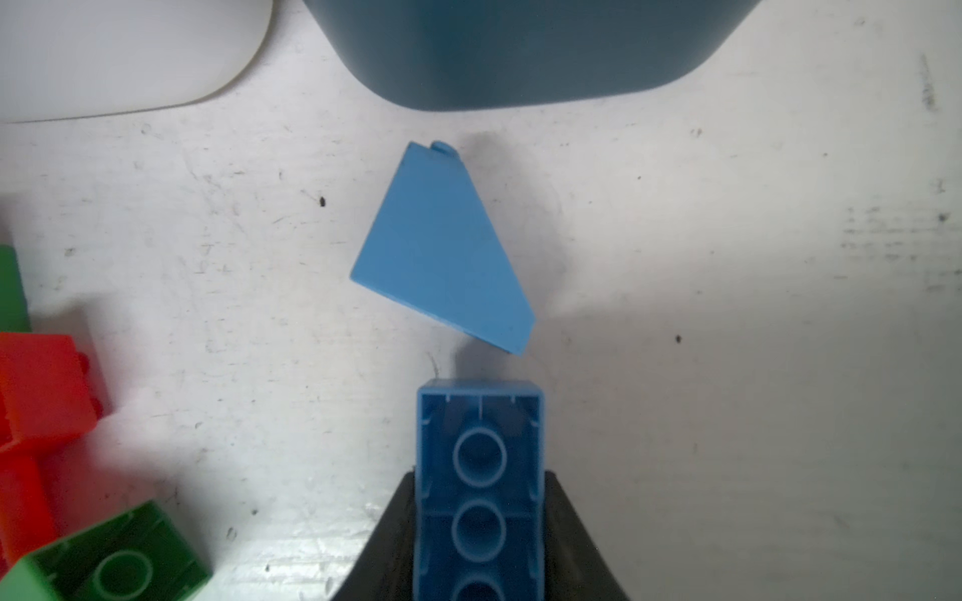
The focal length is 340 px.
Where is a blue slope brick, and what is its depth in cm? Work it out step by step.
Location: (479, 472)
Opposite edges: (416, 490), (543, 490)
Apparent span = 543 - 416 = 127 px
True span ~ 3.0 cm
Distance from the camera = focal length * true span / apparent span = 340 * 3.0 / 127 = 8.0 cm
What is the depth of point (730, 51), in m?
0.124
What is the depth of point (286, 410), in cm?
11.2
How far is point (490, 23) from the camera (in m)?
0.080
